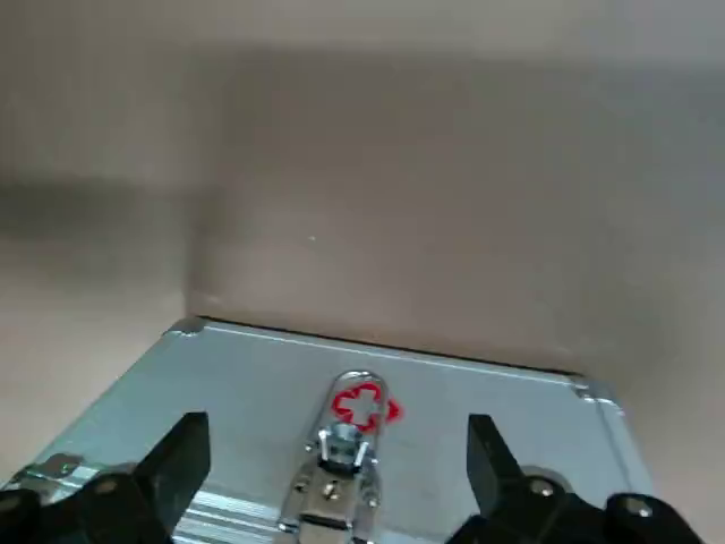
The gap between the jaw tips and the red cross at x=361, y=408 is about 0.040 metres.
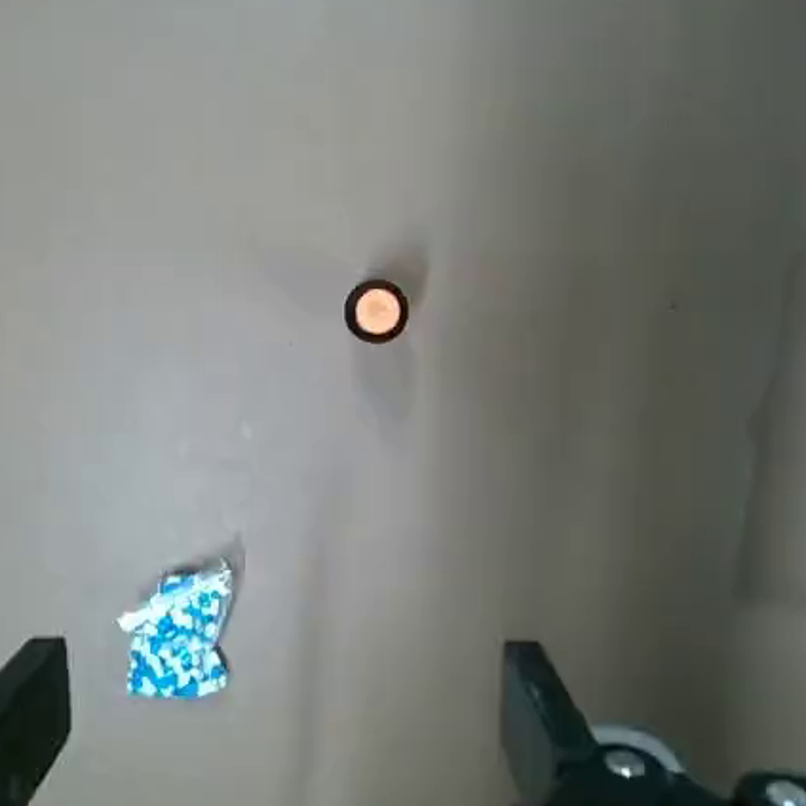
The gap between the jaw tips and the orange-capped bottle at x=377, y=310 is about 0.359 metres.
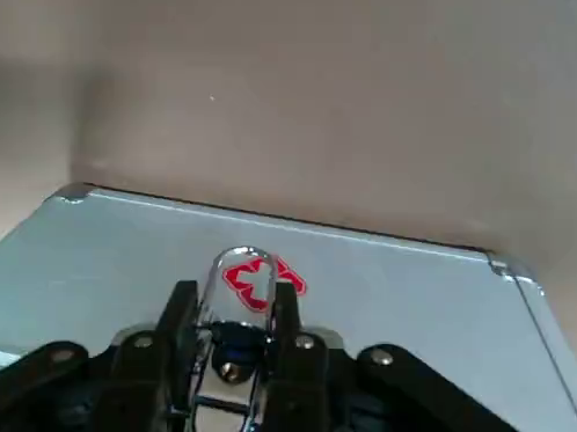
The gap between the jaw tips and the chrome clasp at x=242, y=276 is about 0.023 metres.
